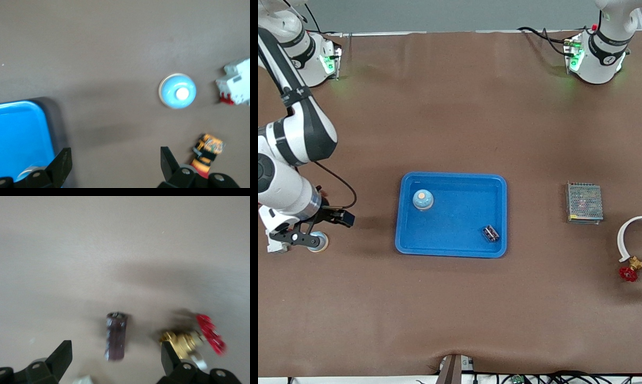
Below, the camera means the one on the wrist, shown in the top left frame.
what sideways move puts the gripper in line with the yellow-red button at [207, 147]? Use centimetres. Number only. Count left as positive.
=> -16.0
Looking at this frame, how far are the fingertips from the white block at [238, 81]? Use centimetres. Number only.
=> 22.8
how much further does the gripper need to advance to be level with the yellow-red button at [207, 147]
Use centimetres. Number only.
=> 10.3
